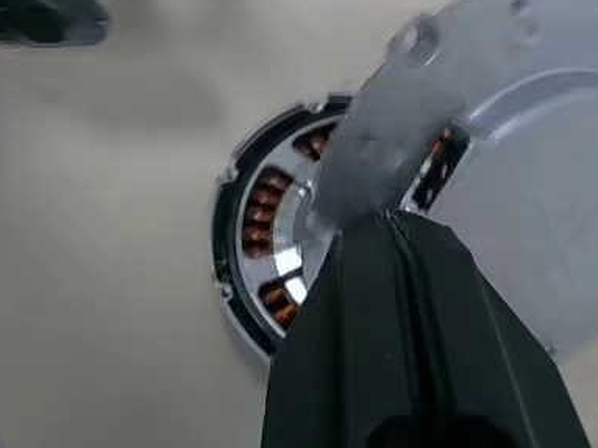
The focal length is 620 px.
Operator: How much is the distance from point 572,242 to point 10,36 in cm? Answer in a sentence.
Robot: It's about 14.0 cm.
Operator: How far is the lid at 572,150 from me, looking through this camera in cm? Tell me briefly.
Robot: Maybe 10.2 cm.
Operator: Where along the depth axis is point 572,242, counting from the camera in cm? Tell me briefly.
Robot: Looks like 11.1 cm.
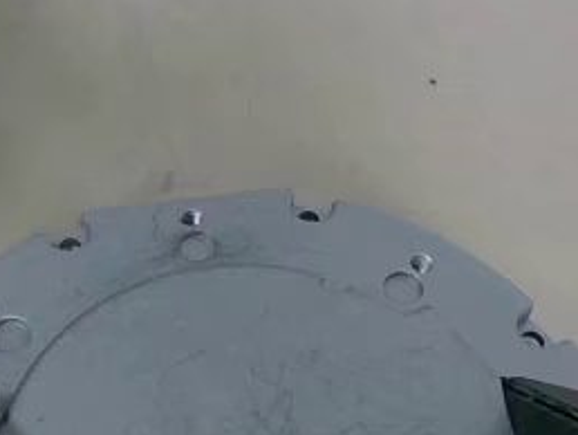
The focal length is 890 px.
Operator: How much is the distance from point 281,339 to point 16,391 in cm? Answer in a sentence.
Robot: It's about 3.0 cm.
Operator: How far is point 16,391 from me, looking through this camera in cm? Tell me briefly.
Robot: Maybe 9.5 cm.
Operator: Where along the depth axis is point 225,48, counting from the camera in cm? Tell me briefly.
Robot: Looks like 18.4 cm.
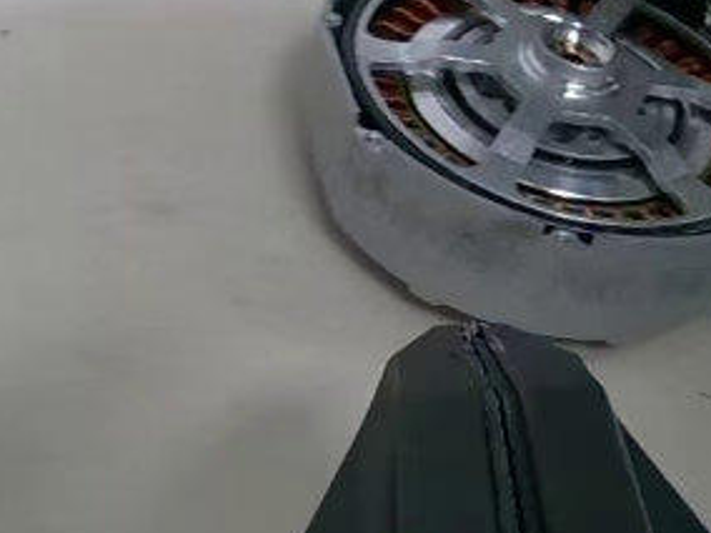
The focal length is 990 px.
Operator: How much is the distance from point 384,221 to the spoked rotor at 466,88 in cm? Answer in a sentence.
Robot: It's about 2.8 cm.
Operator: How far is the spoked rotor at 466,88 from me, looking through this camera in cm? Tell me briefly.
Robot: Maybe 17.2 cm.
Operator: Where along the depth axis is point 83,344, counting from the camera in cm? Tell me briefly.
Robot: Looks like 14.9 cm.
